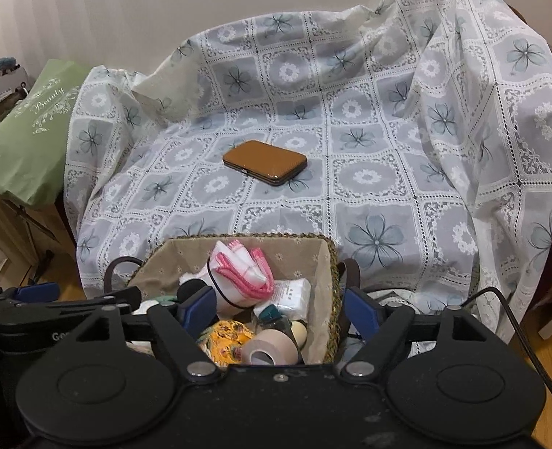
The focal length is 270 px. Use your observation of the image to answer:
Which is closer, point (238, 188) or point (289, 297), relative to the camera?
point (289, 297)

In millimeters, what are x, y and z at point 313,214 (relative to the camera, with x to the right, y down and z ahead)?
(47, -13, 344)

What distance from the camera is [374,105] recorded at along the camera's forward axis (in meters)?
0.535

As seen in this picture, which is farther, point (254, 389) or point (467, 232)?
point (467, 232)

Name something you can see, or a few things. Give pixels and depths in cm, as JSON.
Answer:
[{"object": "brown case", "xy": [265, 162], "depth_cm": 44.0}, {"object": "basket", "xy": [334, 276], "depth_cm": 25.6}]

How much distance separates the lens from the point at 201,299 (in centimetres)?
11.4

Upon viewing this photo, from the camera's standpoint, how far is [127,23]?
0.504 metres

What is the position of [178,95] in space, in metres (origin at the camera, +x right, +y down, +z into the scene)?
(-0.256, -0.335, 0.621)

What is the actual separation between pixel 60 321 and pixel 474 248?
39.7 cm

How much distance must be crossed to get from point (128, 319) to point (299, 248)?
254mm

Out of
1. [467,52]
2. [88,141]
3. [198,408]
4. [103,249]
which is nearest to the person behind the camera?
[198,408]

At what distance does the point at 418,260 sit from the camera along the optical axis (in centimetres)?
28.8

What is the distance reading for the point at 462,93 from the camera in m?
0.330

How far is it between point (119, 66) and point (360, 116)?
2.227 ft

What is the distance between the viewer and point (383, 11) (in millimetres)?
414

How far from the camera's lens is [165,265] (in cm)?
34.1

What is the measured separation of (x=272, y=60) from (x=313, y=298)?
513 millimetres

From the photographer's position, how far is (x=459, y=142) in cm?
36.6
